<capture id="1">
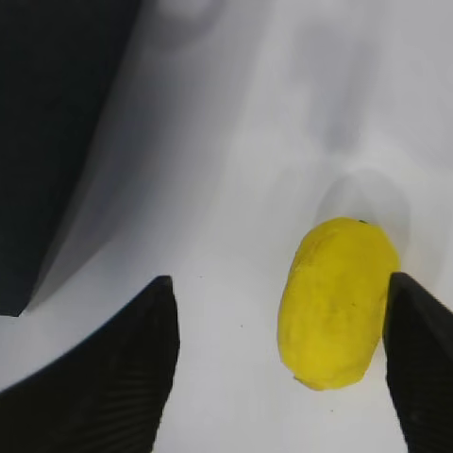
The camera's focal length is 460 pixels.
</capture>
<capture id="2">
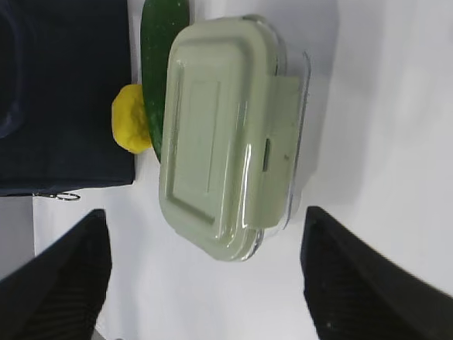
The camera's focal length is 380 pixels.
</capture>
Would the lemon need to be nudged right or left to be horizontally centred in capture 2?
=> Right.
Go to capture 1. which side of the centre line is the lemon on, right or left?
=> Right.
